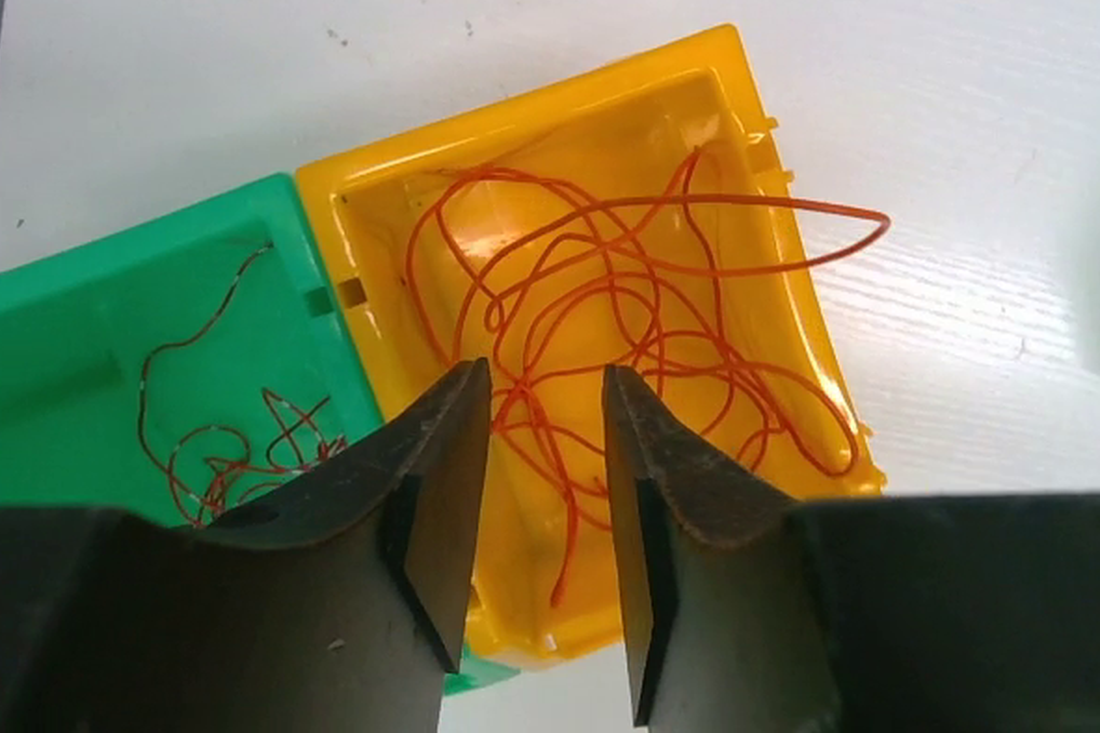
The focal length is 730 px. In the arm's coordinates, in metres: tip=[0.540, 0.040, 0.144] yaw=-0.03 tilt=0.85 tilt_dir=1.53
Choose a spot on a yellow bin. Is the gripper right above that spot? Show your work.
Yellow bin: at (371, 211)
Where the gripper would land: (556, 328)
Error right in the picture ≈ -0.050 m
Error up in the picture ≈ 0.039 m
Picture right, in the arm's axes = (cos(yaw), sin(yaw)) = (cos(-0.03), sin(-0.03)) = (1.000, -0.030)
Picture up, in the arm's axes = (-sin(yaw), cos(yaw)) = (0.030, 1.000)
Move = error right * picture right + error up * picture up = -0.050 * (1.000, -0.030) + 0.039 * (0.030, 1.000) = (-0.049, 0.041) m
Target = tip + move = (0.540, 0.040) + (-0.049, 0.041) = (0.491, 0.081) m
Length of the move = sqrt((-0.049)^2 + 0.041^2) = 0.064 m
Lined up (within 0.02 m)? 0.064 >= 0.02, so no
